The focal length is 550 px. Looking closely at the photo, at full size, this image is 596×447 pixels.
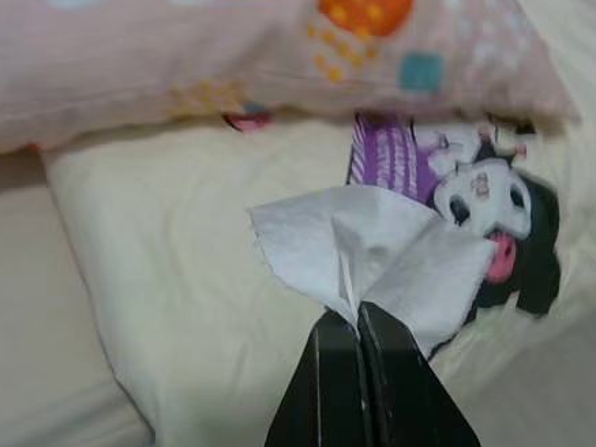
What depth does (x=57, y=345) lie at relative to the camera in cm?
36.3

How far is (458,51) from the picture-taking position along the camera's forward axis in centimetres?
41.9

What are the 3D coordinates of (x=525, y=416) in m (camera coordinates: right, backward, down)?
(0.345, -0.815, 0.292)

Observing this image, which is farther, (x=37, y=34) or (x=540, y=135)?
(x=540, y=135)

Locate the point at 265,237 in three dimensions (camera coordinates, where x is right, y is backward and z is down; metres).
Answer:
(-0.007, -0.125, 0.003)

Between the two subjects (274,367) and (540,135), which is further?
(540,135)

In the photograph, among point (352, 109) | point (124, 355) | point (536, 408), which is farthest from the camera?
point (536, 408)

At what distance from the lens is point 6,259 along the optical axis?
394 mm

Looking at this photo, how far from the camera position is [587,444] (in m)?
0.805

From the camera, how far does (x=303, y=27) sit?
38.2cm

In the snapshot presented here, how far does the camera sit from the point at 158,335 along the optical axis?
1.127 feet

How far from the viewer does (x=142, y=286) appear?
35.8 centimetres

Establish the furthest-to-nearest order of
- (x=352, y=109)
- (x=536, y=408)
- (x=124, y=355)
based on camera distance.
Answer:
1. (x=536, y=408)
2. (x=352, y=109)
3. (x=124, y=355)

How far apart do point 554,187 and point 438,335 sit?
1.329ft

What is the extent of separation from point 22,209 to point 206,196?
0.140 m

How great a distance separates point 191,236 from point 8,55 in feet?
0.513

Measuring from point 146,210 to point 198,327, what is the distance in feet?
0.312

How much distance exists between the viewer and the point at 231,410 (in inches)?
13.41

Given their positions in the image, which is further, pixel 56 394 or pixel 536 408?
pixel 536 408

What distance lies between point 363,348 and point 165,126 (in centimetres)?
35.5

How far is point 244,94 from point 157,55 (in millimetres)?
65

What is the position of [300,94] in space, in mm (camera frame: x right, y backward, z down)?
(2, -405, -93)

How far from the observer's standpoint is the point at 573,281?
19.25 inches
